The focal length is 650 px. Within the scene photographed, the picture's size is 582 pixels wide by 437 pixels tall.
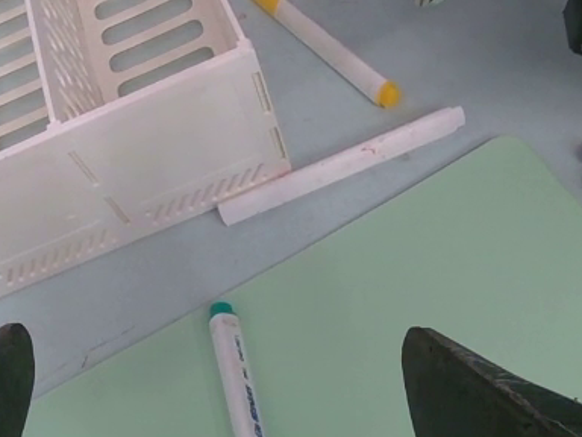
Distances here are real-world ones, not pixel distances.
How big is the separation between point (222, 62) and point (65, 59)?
0.361 ft

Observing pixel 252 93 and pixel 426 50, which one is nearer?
pixel 252 93

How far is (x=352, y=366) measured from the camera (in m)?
0.273

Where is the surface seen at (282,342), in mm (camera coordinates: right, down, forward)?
(-4, 54, 283)

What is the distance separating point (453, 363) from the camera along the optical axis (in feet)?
0.399

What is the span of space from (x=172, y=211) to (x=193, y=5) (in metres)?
0.143

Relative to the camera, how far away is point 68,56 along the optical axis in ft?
1.069

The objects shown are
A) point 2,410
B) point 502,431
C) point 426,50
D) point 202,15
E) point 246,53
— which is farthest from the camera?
point 202,15

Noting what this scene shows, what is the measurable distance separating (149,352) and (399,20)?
216 mm

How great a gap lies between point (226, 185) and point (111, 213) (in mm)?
56

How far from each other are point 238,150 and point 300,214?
0.146 ft

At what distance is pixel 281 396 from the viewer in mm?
271

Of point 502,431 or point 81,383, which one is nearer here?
point 502,431

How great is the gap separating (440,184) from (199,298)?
12.2 cm

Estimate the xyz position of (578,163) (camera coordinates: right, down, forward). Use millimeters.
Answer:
(124, -24, 303)

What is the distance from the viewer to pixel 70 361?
0.295 metres

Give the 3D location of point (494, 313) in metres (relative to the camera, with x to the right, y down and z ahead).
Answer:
(0.082, 0.039, 0.275)

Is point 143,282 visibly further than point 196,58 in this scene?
No

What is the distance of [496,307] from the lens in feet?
0.905

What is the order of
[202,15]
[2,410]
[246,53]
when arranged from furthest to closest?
[202,15] → [246,53] → [2,410]

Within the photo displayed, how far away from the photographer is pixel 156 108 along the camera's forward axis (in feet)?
0.834

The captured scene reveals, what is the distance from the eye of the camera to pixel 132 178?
28.3cm

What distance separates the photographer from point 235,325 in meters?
0.282
